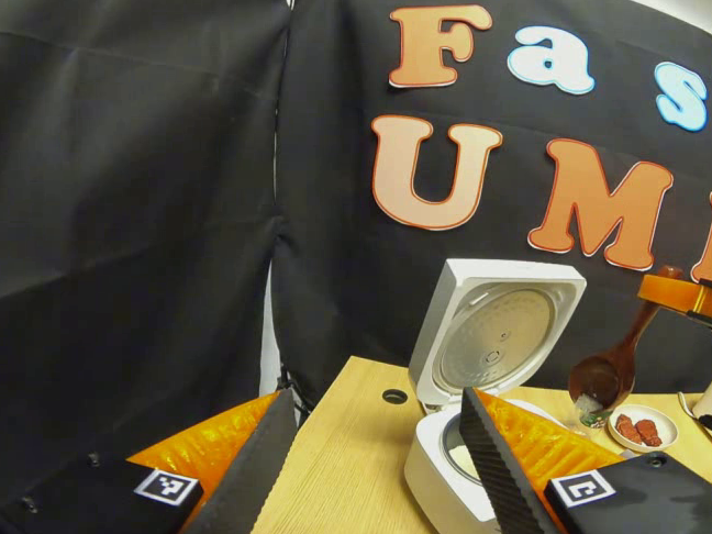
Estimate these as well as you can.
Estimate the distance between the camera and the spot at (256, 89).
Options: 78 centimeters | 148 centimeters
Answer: 78 centimeters
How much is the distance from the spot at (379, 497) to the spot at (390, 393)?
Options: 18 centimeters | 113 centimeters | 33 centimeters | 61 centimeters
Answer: 33 centimeters
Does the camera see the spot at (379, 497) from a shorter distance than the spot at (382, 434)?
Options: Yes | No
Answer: Yes
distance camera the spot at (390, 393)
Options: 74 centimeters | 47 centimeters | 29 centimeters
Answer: 74 centimeters
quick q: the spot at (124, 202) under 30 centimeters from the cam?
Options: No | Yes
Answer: No
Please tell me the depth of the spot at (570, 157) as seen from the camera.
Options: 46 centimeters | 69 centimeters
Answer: 69 centimeters
